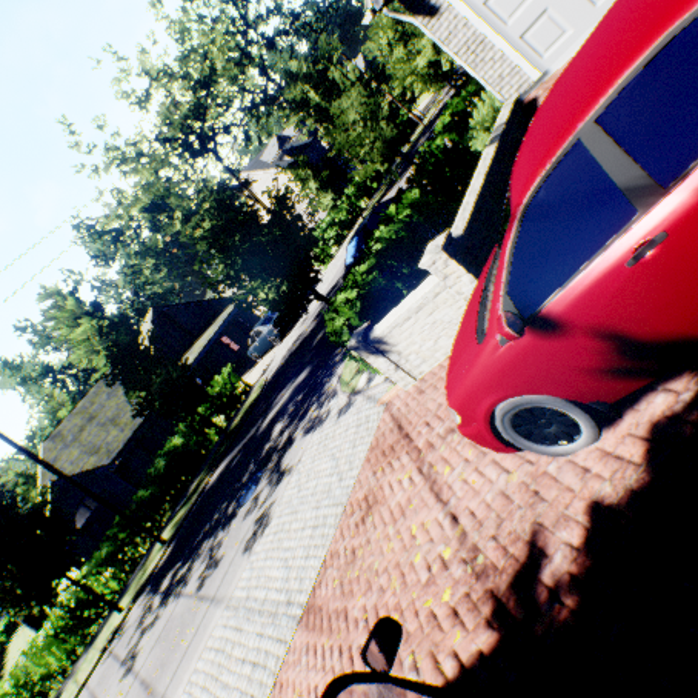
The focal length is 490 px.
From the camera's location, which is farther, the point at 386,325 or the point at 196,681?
the point at 196,681

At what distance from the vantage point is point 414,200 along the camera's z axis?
1193 centimetres

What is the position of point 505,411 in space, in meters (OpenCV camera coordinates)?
(1.15, 0.44, 3.82)

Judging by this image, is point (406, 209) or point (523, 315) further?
point (406, 209)

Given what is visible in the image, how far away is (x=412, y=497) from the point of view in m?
6.25

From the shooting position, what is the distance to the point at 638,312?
281cm

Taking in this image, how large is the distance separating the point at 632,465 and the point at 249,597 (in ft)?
25.9

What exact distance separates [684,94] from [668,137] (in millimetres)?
188

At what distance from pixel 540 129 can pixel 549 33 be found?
305 inches

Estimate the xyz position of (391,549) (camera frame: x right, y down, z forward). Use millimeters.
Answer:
(465, 2272, 6011)

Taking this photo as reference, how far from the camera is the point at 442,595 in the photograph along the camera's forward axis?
4.57 meters

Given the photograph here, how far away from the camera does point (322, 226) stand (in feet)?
151

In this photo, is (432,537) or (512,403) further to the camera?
(432,537)

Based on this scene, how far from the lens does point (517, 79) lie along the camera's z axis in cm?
946

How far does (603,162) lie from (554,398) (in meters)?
1.68

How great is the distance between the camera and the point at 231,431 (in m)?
22.1

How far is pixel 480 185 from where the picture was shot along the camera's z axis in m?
7.52

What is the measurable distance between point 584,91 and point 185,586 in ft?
46.8

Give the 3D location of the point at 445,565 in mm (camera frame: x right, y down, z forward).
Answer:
(856, 1931, 4791)

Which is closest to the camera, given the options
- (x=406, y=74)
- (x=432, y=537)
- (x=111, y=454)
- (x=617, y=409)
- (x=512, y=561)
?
(x=617, y=409)

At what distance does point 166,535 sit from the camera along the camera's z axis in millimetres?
19258

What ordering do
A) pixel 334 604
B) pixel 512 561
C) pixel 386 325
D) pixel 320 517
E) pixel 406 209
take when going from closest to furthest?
1. pixel 512 561
2. pixel 334 604
3. pixel 386 325
4. pixel 320 517
5. pixel 406 209

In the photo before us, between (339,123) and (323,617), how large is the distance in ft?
48.4
